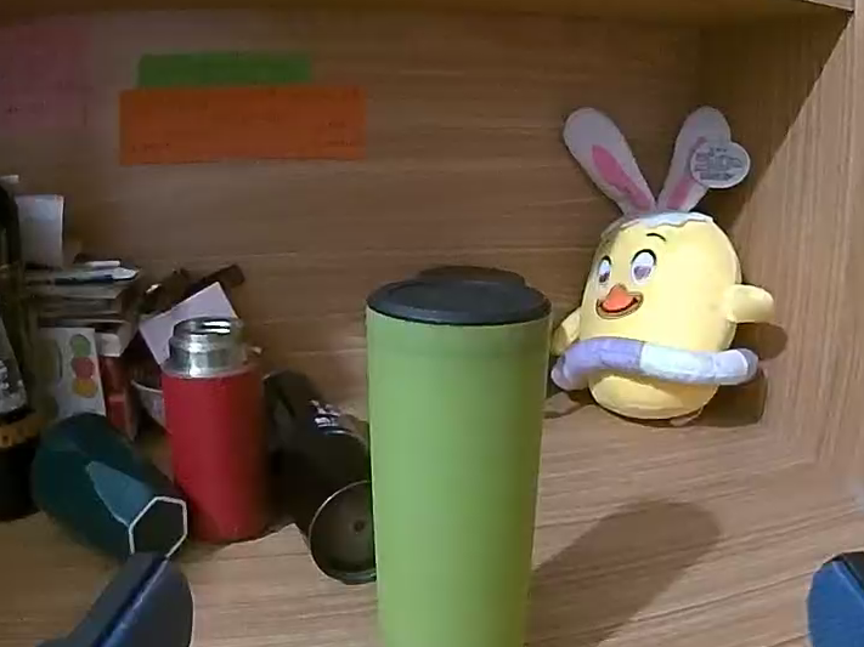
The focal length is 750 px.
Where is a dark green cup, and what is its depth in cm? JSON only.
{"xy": [108, 487], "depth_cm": 36.7}
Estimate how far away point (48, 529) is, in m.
0.402
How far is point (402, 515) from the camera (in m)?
0.261
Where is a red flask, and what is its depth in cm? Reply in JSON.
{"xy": [214, 438], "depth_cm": 39.7}
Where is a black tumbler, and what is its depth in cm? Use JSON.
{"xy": [327, 475], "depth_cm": 38.9}
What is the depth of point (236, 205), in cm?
59.0
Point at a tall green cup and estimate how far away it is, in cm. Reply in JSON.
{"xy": [457, 499], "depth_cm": 25.5}
